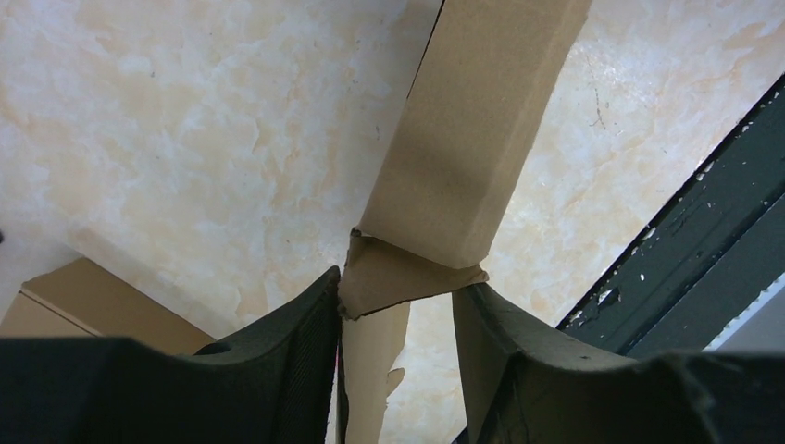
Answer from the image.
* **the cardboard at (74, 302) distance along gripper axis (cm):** 6.8
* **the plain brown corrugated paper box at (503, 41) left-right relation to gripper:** right
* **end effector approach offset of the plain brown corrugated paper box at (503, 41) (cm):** 2.2
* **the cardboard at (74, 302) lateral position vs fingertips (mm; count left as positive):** 252
